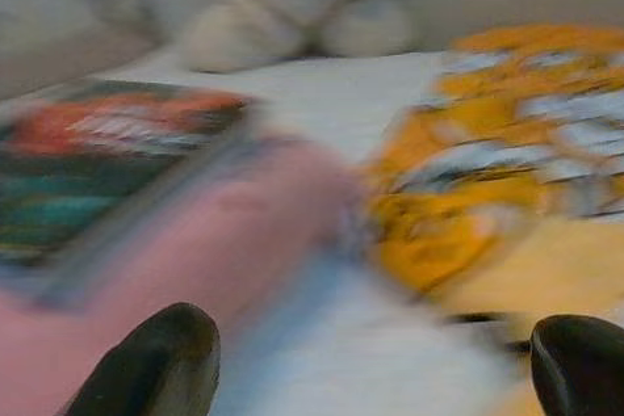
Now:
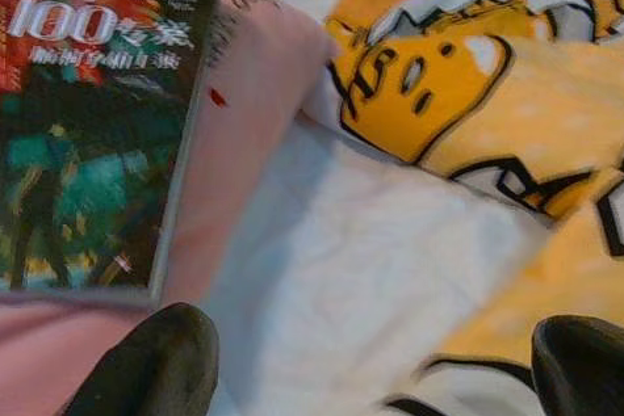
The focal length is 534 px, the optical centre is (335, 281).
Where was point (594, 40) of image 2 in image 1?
[599, 214]
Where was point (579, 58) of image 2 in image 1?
[579, 232]
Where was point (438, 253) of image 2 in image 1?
[424, 397]
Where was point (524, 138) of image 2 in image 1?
[517, 300]
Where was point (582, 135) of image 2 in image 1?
[571, 305]
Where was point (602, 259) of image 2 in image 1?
out of view
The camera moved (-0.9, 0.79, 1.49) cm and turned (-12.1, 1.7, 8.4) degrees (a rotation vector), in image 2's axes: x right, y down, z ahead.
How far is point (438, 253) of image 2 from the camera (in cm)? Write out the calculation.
Same point in image 1: (424, 397)
Lens distortion: small
Corrected for the turn = (424, 397) rotated by (12.1, -1.7, -8.4) degrees = (414, 270)
Parallax in x = 414 − 438 = -24 px
Pixels from centre = 414 − 335 = 79 px
Depth = (focal length × move right − pixels from centre × move ahead) / parallax = (534 × (-0.9) − 79 × 1.49) / (-24) = (-480.6 − 117.71) / (-24) = -598.31 / (-24) = 24.9 cm
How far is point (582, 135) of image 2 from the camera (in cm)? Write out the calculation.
Same point in image 1: (571, 305)
Lens distortion: small
Corrected for the turn = (571, 305) rotated by (12.1, -1.7, -8.4) degrees = (549, 158)
Parallax in x = 549 − 582 = -33 px
Pixels from centre = 549 − 335 = 214 px
Depth = (focal length × move right − pixels from centre × move ahead) / parallax = (534 × (-0.9) − 214 × 1.49) / (-33) = (-480.6 − 318.86) / (-33) = -799.46 / (-33) = 24.2 cm
